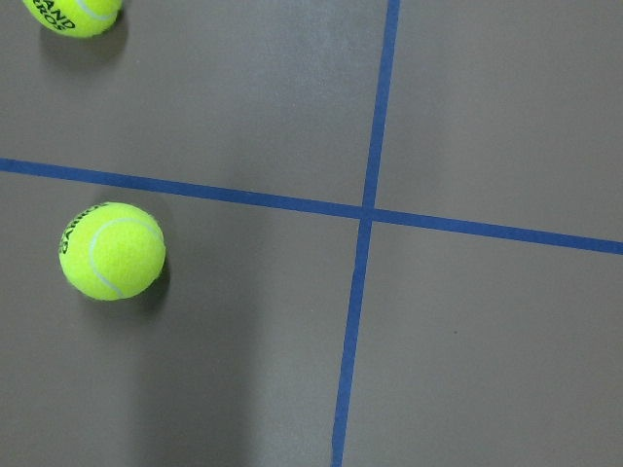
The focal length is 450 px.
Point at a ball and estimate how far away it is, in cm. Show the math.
Location: (111, 248)
Opposite edges: (111, 202), (111, 300)
Apparent size = 300 - 202 = 98 px
Real size ≈ 6.6 cm
Distance = focal length × real size / apparent size = 450 × 6.6 / 98 = 30.3 cm
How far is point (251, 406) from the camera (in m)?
0.35
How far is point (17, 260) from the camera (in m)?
0.35
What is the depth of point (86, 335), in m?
0.35
